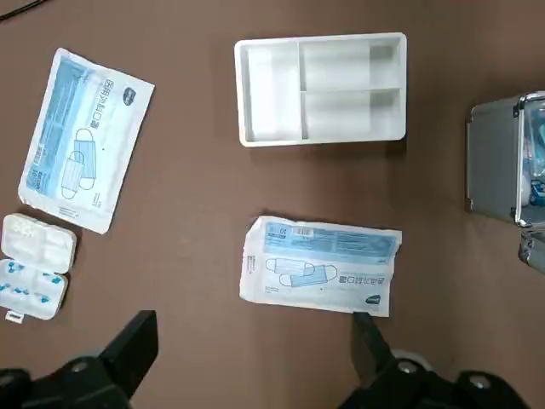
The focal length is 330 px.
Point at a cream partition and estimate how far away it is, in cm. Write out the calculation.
Pixel: (319, 87)
Edges: (236, 93), (406, 86)
Apparent span = sqrt((406 - 236)**2 + (93 - 86)**2) = 170 px
Physical span ~ 23.5 cm
Distance from the camera = focal length * physical span / apparent span = 330 * 23.5 / 170 = 45.6 cm
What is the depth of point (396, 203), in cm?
51.4
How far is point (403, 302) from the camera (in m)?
0.540
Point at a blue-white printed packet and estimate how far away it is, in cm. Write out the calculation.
Pixel: (319, 263)
Edges: (242, 257), (392, 274)
Apparent span = sqrt((392 - 242)**2 + (274 - 257)**2) = 151 px
Physical span ~ 24.0 cm
Distance from the camera = focal length * physical span / apparent span = 330 * 24.0 / 151 = 52.5 cm
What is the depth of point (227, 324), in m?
0.550
